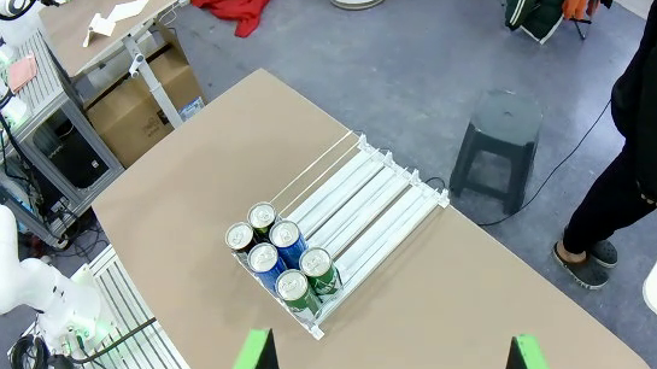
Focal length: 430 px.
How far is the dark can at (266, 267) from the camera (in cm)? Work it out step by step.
True size ≈ 5.0 cm
Edges: (257, 276), (280, 256)
Size in pixels = √((280 − 257)² + (276 − 256)²) = 30 px
Depth = focal length × true size ÷ size in pixels = 430 × 5.0 ÷ 30 = 71.7 cm
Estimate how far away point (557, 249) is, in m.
1.726
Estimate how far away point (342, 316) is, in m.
0.776
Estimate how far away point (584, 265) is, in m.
1.653
